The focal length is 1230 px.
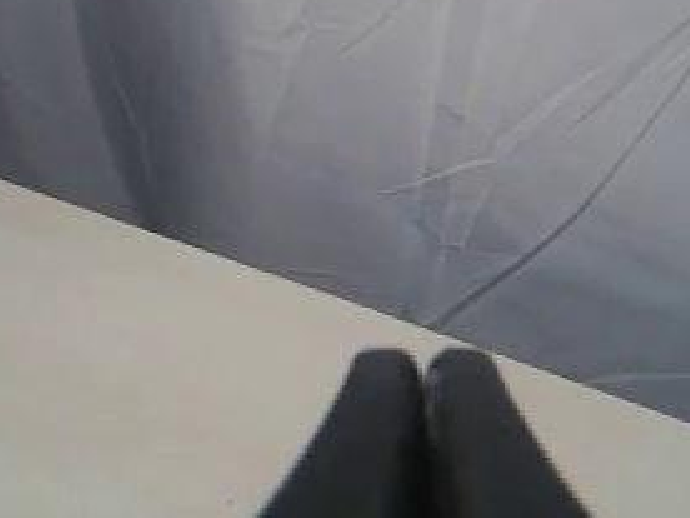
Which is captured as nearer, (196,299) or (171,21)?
(196,299)

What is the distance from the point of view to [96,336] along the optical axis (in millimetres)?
592

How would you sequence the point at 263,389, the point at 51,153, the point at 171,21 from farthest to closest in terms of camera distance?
the point at 51,153 → the point at 171,21 → the point at 263,389

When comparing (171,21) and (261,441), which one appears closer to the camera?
(261,441)

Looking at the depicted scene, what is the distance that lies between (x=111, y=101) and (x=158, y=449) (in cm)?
45.2

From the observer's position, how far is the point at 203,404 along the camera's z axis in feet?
1.88

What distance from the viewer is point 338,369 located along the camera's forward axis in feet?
2.12

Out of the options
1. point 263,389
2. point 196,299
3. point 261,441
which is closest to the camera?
point 261,441

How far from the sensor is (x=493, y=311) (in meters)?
0.87

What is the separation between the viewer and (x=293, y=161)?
86.0cm

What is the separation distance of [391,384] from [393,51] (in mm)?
720

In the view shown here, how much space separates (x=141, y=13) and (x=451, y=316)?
309 millimetres

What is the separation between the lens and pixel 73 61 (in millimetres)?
934

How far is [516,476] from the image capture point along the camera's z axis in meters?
0.09

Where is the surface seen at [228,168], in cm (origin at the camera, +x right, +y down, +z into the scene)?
(-8.3, -6.4, 88.2)

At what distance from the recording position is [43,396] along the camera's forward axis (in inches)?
21.09

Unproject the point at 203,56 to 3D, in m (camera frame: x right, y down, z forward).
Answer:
(-0.099, -0.142, 0.859)

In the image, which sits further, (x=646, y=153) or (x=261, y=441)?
(x=646, y=153)

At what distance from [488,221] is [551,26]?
144 mm

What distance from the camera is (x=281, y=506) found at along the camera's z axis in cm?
9.0

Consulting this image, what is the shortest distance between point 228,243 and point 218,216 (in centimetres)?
2.1

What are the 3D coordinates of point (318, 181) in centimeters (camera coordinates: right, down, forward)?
(-1.8, -5.4, 85.9)

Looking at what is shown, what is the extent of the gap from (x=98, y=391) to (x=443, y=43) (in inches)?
14.25
